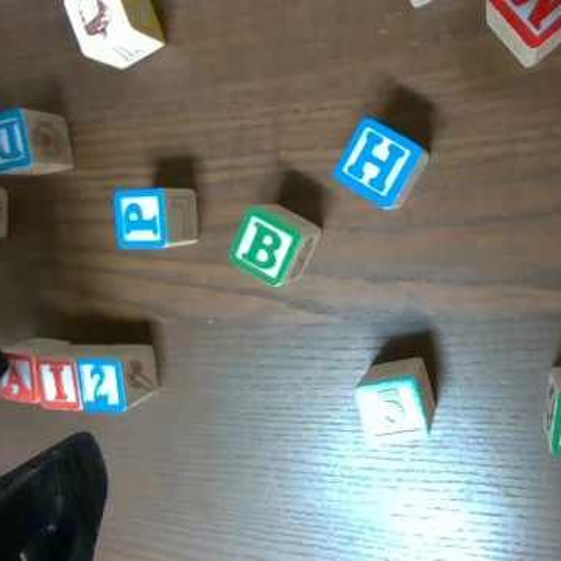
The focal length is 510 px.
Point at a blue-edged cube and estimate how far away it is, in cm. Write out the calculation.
Pixel: (25, 133)
Endpoints: (27, 109), (27, 173)
Size in the image = 173 - 109 = 64 px
True size ~ 3.4 cm
Distance = focal length * true size / size in the image = 510 * 3.4 / 64 = 27.1 cm
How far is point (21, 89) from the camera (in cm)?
30.0
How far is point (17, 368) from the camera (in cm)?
29.3
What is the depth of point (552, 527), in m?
0.253
